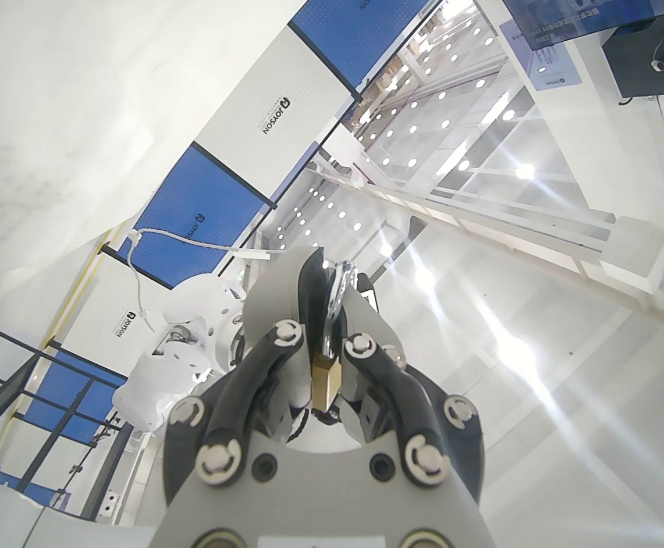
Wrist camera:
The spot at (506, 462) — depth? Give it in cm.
493.0 cm, roughly.

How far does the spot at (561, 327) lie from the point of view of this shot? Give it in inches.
I'd estimate 202.9 in.

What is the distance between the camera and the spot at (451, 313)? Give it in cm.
680.0 cm.

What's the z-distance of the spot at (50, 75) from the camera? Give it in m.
The spot at (50, 75) sits about 0.145 m away.

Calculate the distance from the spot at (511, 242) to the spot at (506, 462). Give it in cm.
approx 450.0 cm

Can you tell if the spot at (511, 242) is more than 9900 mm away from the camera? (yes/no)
no

